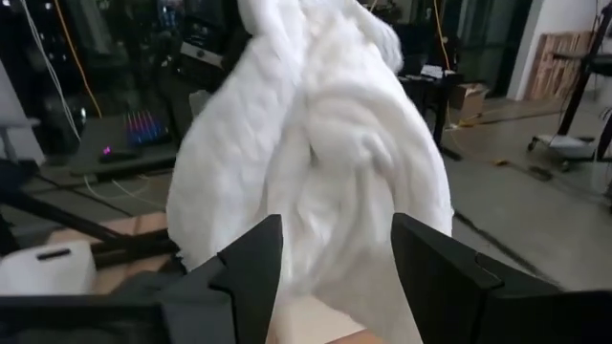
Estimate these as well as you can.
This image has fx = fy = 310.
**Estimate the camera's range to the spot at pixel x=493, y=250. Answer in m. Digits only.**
1.91

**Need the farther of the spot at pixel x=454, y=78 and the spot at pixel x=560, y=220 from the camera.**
spot at pixel x=454, y=78

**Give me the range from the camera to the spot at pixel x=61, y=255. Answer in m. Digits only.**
0.61

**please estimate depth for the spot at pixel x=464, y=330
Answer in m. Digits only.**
0.06

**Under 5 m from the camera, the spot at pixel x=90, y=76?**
Yes

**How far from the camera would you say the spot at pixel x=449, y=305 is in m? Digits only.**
0.07

